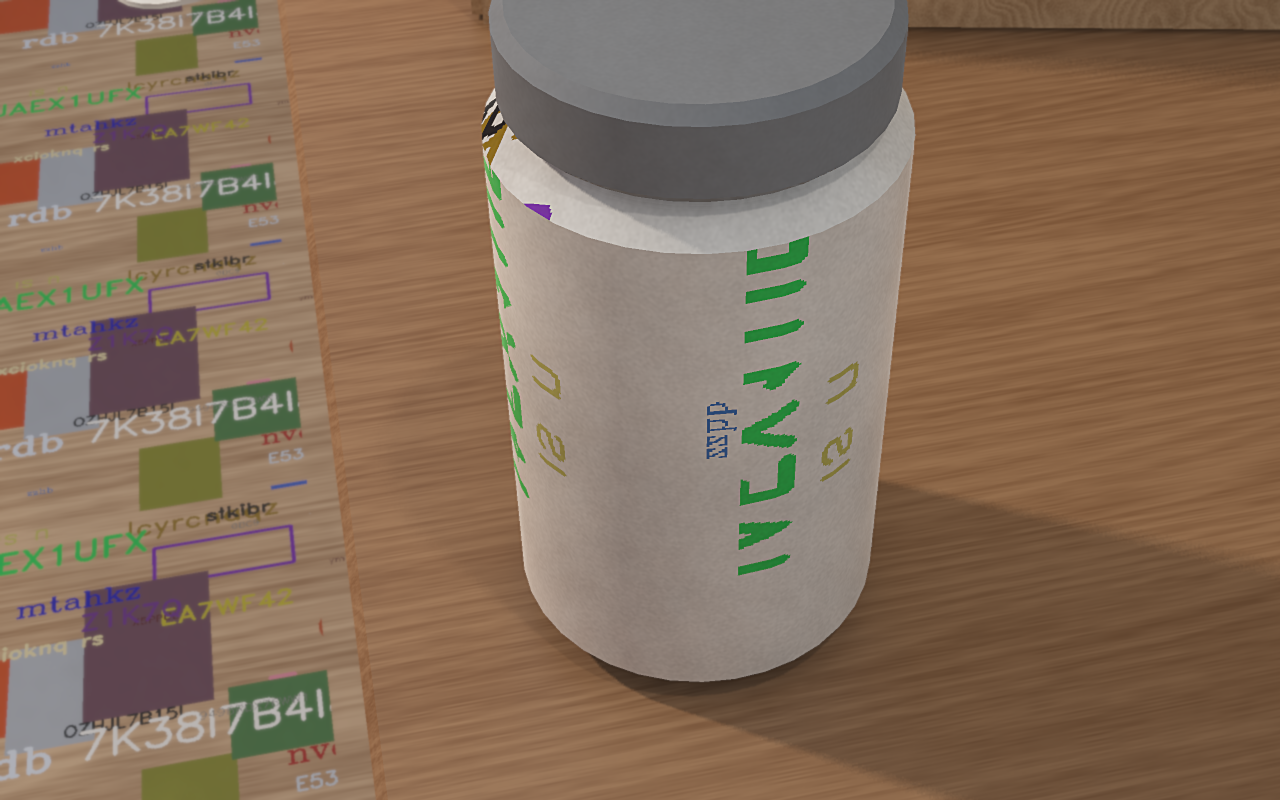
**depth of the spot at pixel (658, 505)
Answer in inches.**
10.2in

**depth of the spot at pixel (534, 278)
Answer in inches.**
9.5in

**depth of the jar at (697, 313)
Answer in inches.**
9.1in

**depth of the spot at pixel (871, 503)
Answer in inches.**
11.2in

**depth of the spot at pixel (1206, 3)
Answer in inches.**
17.0in

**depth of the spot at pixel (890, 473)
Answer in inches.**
12.9in

